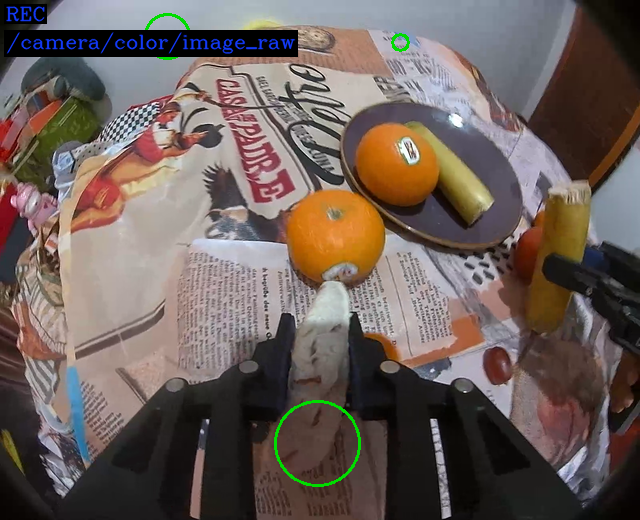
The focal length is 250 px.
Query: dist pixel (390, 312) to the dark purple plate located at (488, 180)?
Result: Approximately 18.6 cm.
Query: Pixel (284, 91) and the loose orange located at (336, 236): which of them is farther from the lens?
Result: Pixel (284, 91).
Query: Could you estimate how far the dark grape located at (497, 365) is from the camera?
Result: Approximately 12.2 cm.
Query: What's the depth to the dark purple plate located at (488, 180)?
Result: Approximately 20.9 cm.
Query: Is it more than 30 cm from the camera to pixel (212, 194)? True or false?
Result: False.
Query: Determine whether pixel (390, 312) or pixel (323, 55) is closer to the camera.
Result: Pixel (390, 312).
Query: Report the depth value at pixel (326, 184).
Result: Approximately 19.8 cm.
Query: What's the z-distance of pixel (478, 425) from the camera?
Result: Approximately 4.9 cm.
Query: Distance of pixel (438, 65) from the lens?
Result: Approximately 33.4 cm.
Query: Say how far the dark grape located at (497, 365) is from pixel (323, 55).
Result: Approximately 49.8 cm.
